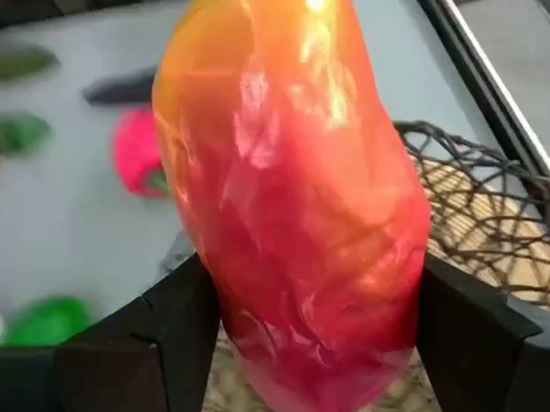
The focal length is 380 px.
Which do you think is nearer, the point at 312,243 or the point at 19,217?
the point at 312,243

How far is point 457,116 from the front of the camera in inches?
15.37

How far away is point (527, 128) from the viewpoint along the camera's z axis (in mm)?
371

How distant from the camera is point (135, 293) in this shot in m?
0.35

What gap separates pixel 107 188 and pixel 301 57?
14.05 inches

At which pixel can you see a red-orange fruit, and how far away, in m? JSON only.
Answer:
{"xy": [293, 195], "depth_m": 0.071}

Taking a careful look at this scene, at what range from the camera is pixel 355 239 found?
74mm

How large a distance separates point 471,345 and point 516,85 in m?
1.63

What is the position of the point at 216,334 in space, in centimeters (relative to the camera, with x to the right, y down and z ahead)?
(-1.4, 3.1, 9.3)

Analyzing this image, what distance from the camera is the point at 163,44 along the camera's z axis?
0.44 metres

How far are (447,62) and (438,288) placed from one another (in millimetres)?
410

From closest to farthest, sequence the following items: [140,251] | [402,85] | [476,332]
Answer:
[476,332] → [140,251] → [402,85]

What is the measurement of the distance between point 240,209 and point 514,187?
0.36 metres

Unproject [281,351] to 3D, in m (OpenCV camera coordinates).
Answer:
(0.002, 0.032, 0.084)

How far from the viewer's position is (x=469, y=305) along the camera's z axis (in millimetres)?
70

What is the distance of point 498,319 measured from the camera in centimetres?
6.4

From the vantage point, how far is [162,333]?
0.06 metres

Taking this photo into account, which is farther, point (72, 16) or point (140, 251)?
point (72, 16)
